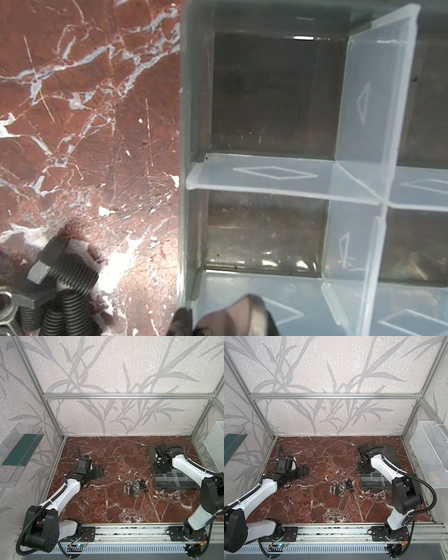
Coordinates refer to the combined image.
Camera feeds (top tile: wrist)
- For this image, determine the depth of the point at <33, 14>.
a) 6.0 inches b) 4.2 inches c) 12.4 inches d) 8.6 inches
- a
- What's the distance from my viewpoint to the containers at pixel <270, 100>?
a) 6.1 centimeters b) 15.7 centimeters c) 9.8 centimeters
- b
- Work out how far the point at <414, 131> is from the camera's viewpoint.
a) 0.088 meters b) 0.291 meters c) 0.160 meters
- c
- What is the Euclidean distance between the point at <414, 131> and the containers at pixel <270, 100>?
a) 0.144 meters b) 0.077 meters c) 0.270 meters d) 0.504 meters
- b
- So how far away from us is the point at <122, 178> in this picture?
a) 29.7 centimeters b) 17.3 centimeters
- b
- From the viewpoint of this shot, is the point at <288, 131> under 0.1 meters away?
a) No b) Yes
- a
